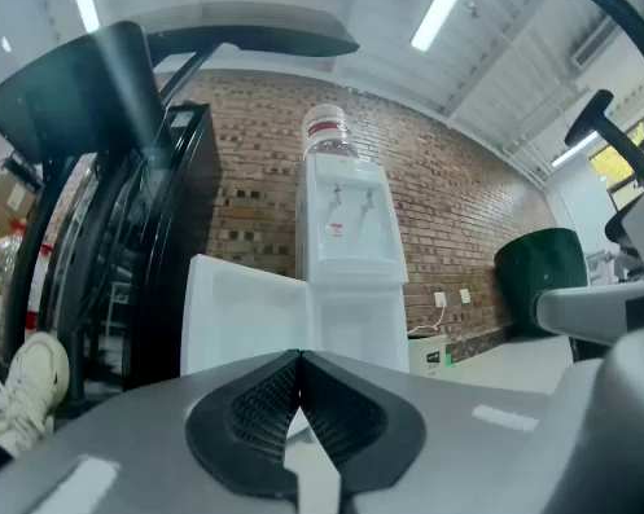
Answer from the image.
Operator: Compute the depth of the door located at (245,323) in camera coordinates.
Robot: The door located at (245,323) has a depth from the camera of 33 cm.
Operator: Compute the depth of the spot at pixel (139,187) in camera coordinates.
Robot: The spot at pixel (139,187) is at a depth of 31 cm.
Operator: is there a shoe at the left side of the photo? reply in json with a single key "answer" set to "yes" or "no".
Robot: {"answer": "yes"}
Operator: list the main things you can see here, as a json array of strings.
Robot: ["water dispenser", "water bottle", "brick wall", "black gripper jaws", "white shoe", "dark green container", "wall outlets", "ceiling lights", "black chair", "window"]
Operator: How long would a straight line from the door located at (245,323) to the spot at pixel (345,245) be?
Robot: The distance separating the door located at (245,323) and the spot at pixel (345,245) is roughly 35 cm.
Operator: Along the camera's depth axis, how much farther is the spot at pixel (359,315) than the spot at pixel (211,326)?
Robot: From the viewpoint, the spot at pixel (359,315) is farther than the spot at pixel (211,326) by approximately 24 cm.
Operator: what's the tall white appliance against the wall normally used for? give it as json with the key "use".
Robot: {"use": "dispensing drinking water"}
